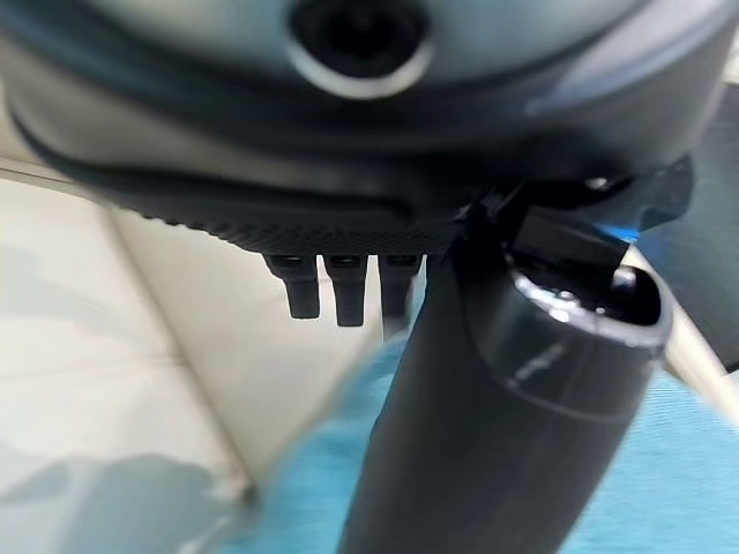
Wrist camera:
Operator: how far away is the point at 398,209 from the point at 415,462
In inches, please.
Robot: The distance is about 2.1 inches.
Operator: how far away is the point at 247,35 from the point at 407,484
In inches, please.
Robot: The distance is about 3.4 inches.
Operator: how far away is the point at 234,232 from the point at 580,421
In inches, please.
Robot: The distance is about 3.0 inches.
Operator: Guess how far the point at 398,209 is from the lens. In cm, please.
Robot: Approximately 6.3 centimetres.
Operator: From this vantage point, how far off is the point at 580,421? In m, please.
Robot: Approximately 0.062 metres.
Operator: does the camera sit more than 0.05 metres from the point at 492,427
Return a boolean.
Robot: True
